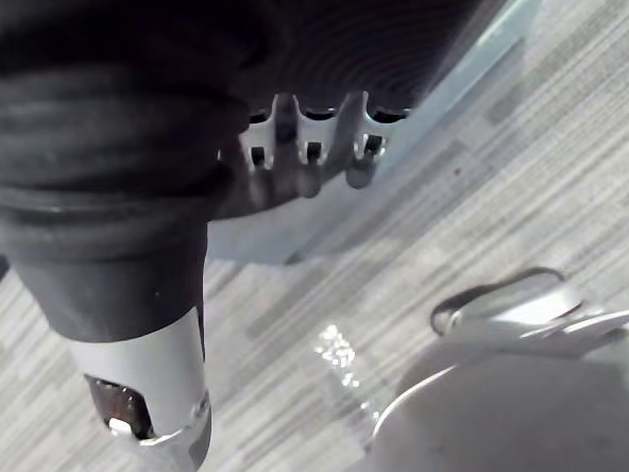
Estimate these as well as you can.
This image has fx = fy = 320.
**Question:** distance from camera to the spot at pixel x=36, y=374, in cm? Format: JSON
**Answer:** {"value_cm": 83.4}

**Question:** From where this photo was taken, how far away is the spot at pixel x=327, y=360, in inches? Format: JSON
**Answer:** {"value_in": 24.2}

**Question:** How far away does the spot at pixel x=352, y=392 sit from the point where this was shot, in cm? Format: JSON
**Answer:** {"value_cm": 59.6}

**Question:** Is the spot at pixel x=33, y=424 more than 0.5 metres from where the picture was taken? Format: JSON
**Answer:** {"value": true}

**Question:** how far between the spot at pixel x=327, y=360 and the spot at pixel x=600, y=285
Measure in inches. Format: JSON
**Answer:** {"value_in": 18.2}

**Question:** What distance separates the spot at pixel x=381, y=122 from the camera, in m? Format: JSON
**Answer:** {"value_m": 0.127}

